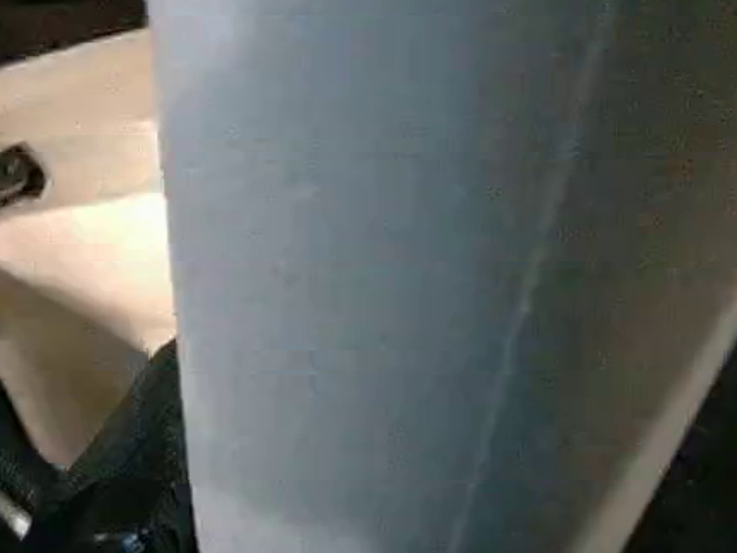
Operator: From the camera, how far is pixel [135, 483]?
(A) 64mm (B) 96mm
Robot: A
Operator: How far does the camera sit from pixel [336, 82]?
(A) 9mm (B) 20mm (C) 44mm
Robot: C
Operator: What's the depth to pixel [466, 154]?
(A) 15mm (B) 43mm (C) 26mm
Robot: B
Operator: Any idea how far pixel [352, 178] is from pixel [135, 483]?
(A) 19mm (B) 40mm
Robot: B
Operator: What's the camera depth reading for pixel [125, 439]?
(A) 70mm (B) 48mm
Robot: A
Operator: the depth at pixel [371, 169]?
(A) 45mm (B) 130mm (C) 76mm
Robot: A
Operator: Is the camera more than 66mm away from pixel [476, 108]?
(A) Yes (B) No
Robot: B
